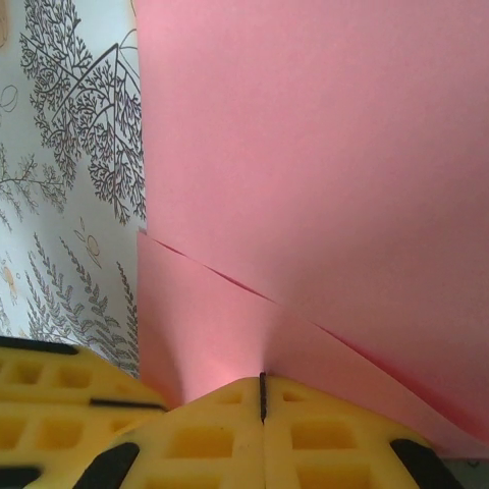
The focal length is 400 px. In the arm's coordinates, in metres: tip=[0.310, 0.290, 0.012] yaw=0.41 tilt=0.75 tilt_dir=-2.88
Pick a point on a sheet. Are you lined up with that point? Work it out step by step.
Sheet: pixel (358, 152)
Spot straight below the gripper: (266, 393)
Gap right in the image ~ 0.021 m
Gap up in the image ~ 0.058 m
Image right, in the arm's axes = (cos(yaw), sin(yaw)) = (cos(0.41), sin(0.41)) = (0.917, 0.399)
Image up, in the arm's axes = (-sin(yaw), cos(yaw)) = (-0.399, 0.917)
Move = gap right * image right + gap up * image up = 0.021 * (0.917, 0.399) + 0.058 * (-0.399, 0.917) = (-0.004, 0.062) m
New position = tip + move = (0.310, 0.290) + (-0.004, 0.062) = (0.306, 0.352) m
Length of the move = sqrt((-0.004)**2 + 0.062**2) = 0.062 m
Lined up (within 0.02 m)? 0.062 >= 0.02, so no
